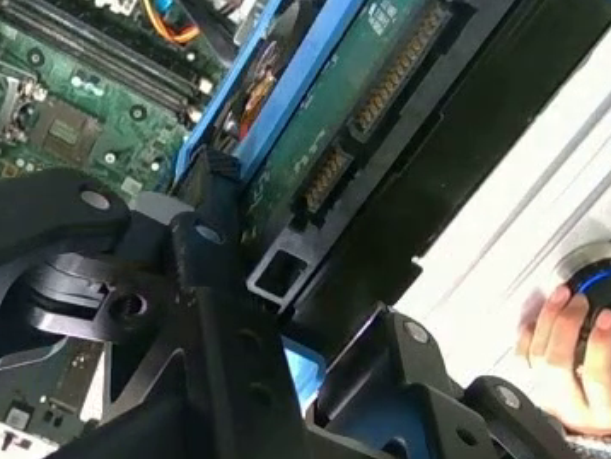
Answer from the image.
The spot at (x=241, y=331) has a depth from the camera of 0.090 meters.
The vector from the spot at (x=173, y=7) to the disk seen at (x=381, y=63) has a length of 0.306 meters.
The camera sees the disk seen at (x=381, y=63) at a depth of 0.119 meters.
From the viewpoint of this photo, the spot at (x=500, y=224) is 0.524 meters away.
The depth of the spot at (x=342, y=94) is 0.128 meters.
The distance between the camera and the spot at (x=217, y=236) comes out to 0.119 meters.
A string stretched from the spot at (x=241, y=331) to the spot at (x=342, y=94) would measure 0.057 meters.
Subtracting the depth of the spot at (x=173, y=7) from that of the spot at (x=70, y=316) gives -0.289 meters.
